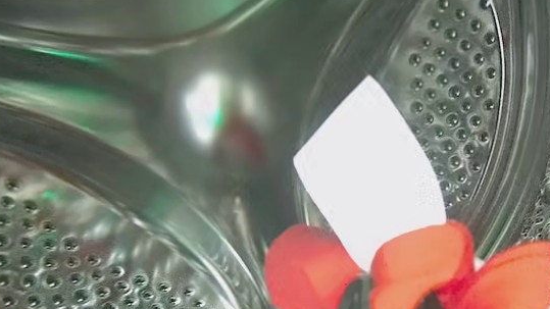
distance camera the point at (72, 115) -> 37.3 cm
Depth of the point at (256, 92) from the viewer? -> 36.0 cm
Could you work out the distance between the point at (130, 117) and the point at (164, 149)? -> 3.0 cm
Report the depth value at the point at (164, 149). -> 37.7 cm
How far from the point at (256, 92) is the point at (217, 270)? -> 13.8 cm
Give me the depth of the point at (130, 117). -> 37.3 cm
